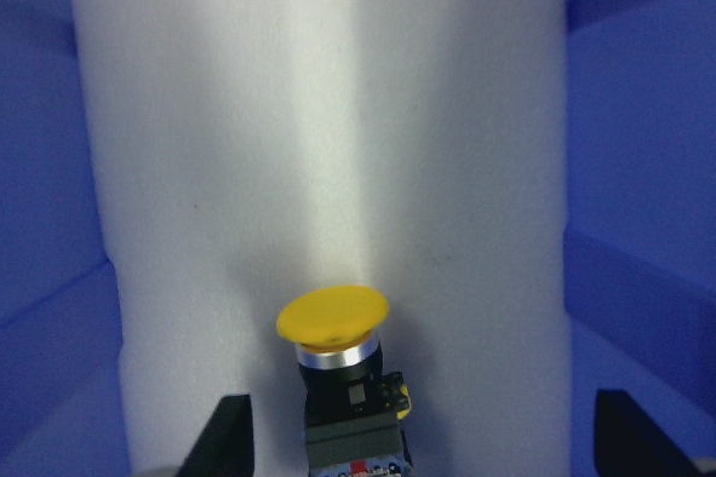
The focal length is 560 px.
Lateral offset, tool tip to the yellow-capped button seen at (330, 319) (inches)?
I'd say 1.1 in to the left.

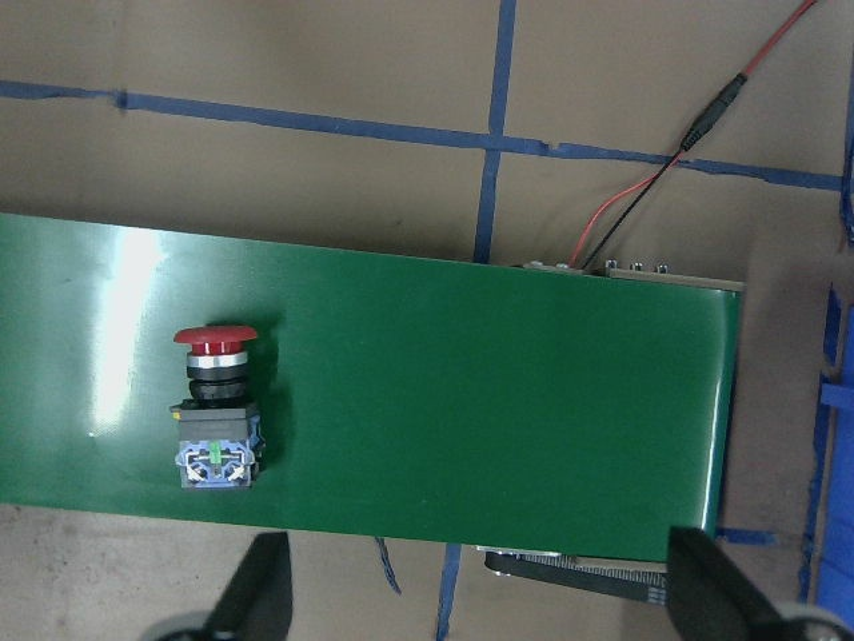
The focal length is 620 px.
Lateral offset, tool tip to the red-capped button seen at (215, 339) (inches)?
I'd say 4.7 in to the left.

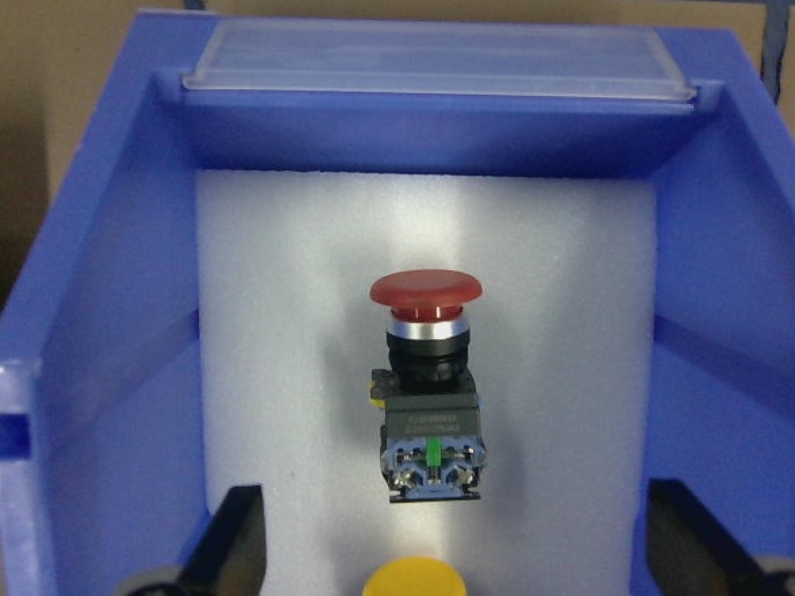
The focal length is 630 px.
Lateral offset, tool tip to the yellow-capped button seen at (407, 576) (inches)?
I'd say 0.4 in to the left.

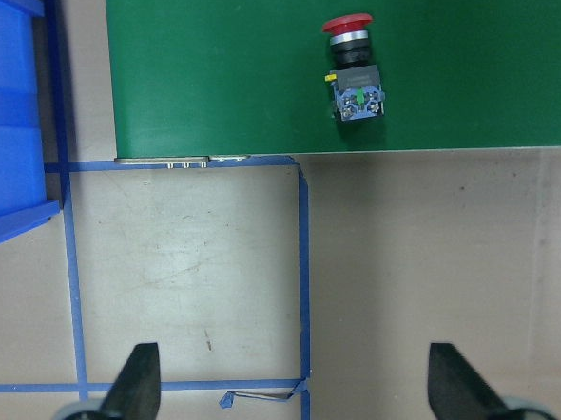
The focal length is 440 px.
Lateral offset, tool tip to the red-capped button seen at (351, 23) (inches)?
I'd say 2.1 in to the right.

